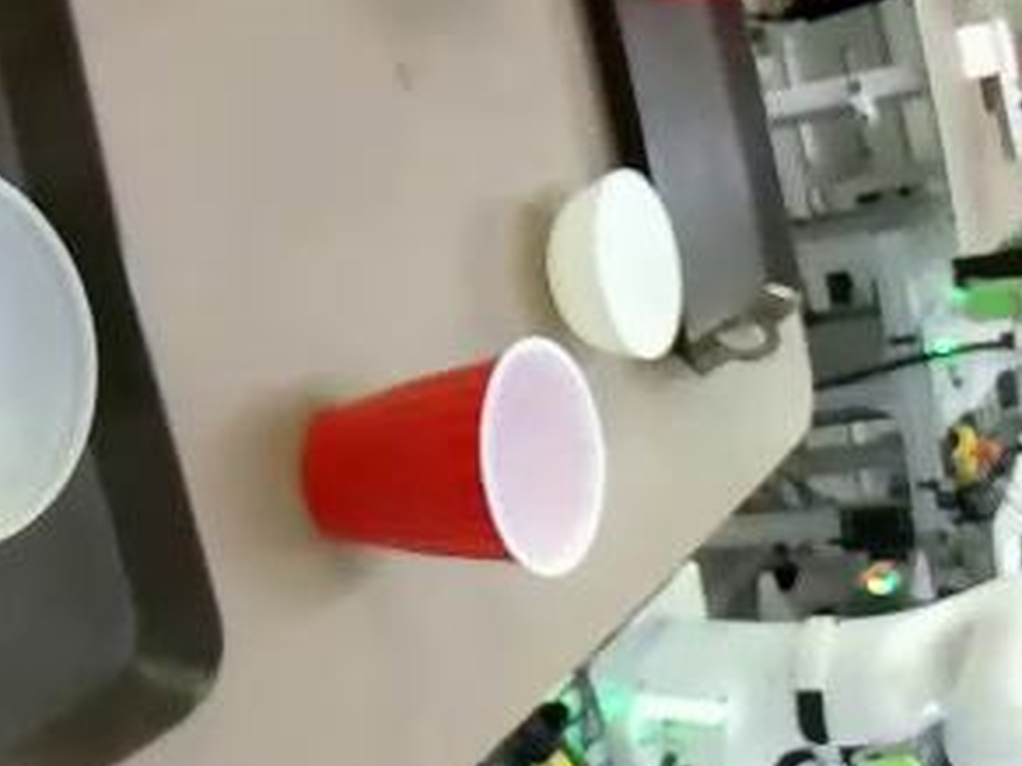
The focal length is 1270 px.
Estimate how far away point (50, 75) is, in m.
0.430
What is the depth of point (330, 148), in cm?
59.6
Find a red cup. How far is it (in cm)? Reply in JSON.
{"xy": [467, 463], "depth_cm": 48.7}
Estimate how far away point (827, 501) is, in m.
2.772
